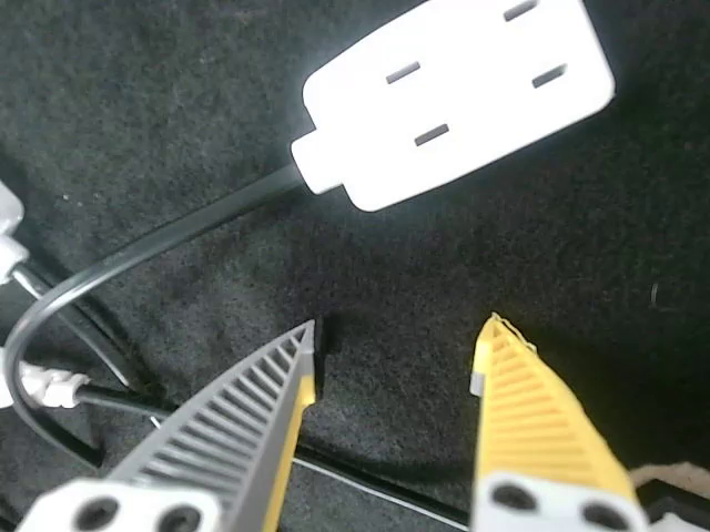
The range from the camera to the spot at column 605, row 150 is 10.6 cm.
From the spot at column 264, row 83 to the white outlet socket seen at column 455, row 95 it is 4.6 cm.
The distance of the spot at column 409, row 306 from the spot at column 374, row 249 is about 1.6 cm.
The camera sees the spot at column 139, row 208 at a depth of 12.8 cm.
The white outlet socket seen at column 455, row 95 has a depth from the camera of 9.1 cm.
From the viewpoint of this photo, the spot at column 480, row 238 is 11.6 cm away.
